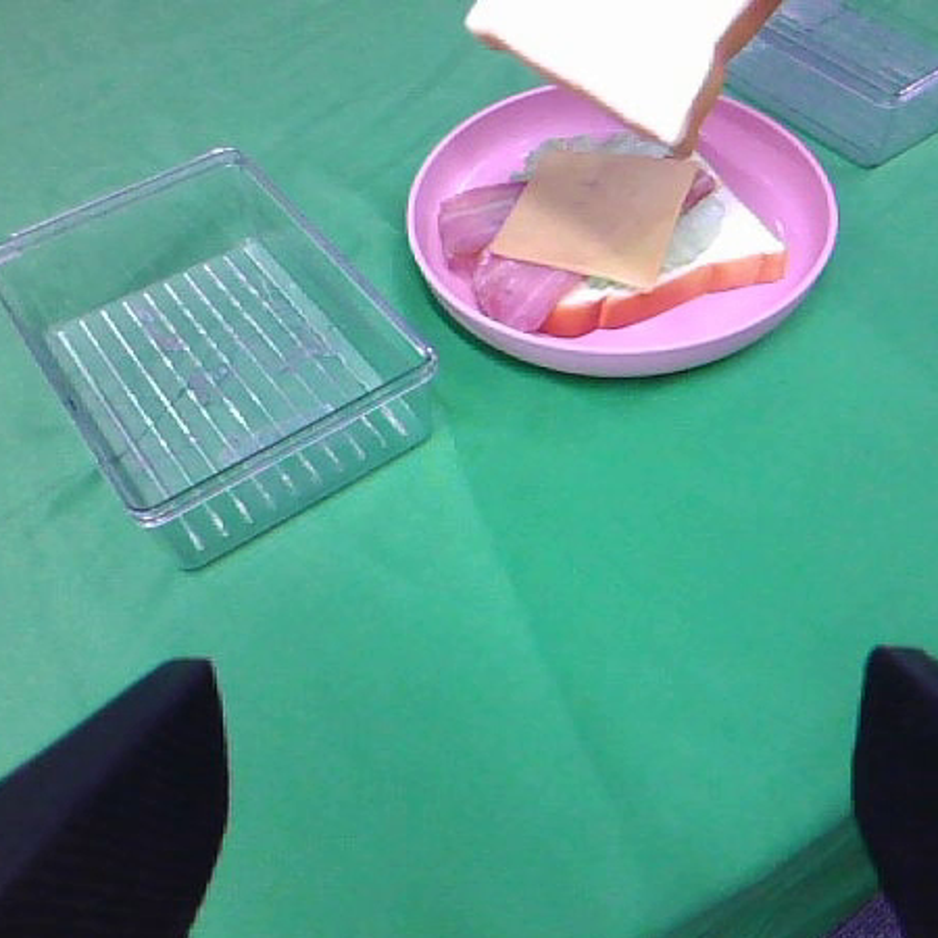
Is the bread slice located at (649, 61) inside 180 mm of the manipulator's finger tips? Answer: No.
